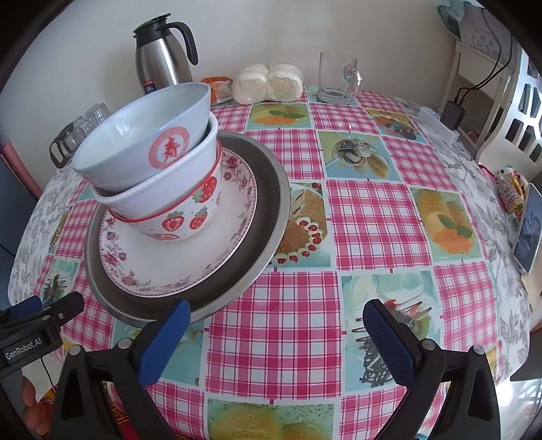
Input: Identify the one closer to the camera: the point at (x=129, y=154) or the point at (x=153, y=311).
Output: point at (x=129, y=154)
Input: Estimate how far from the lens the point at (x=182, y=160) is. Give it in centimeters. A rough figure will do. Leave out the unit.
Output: 11
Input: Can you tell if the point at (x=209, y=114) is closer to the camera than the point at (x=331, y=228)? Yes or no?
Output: Yes
